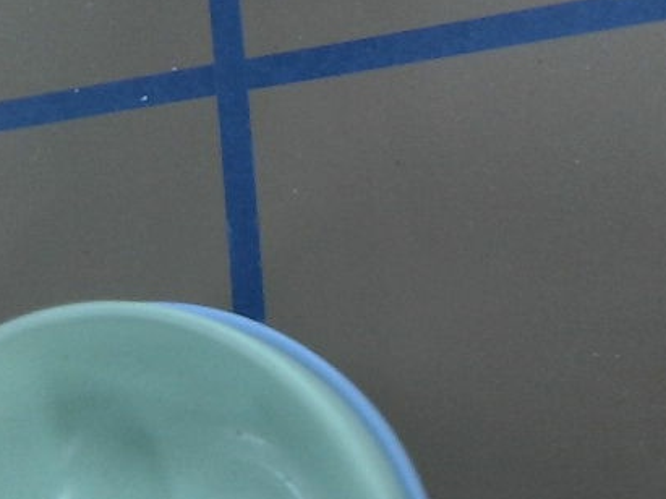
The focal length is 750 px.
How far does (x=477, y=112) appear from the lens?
8.27 inches

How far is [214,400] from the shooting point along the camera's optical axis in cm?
19.5

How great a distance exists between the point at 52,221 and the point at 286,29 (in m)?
0.095

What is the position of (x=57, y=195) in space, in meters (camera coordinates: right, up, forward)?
(-0.086, 0.017, 0.244)

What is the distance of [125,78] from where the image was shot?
0.241 meters

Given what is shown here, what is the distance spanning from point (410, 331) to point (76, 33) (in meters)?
0.143

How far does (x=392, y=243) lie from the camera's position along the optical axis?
0.214m

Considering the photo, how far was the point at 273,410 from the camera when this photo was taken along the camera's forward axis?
19.1cm

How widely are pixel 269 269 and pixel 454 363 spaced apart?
0.199 feet

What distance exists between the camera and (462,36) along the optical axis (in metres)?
0.213

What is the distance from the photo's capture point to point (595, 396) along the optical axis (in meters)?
0.197

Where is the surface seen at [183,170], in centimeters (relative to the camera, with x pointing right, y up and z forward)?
(-4.5, 2.4, 23.3)

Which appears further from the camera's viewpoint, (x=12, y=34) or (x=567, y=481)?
(x=12, y=34)

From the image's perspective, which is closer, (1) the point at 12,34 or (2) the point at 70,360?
(2) the point at 70,360

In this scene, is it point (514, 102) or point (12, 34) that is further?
point (12, 34)

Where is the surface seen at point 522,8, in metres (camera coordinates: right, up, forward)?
(0.054, 0.069, 0.208)

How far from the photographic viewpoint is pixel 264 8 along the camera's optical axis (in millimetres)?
230

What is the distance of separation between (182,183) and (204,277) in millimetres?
30

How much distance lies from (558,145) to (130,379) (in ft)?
0.423

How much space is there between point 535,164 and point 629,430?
76mm

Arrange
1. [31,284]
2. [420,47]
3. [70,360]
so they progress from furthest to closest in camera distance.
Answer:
1. [31,284]
2. [420,47]
3. [70,360]

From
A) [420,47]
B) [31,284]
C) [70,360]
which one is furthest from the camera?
[31,284]

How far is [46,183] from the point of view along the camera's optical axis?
0.246m
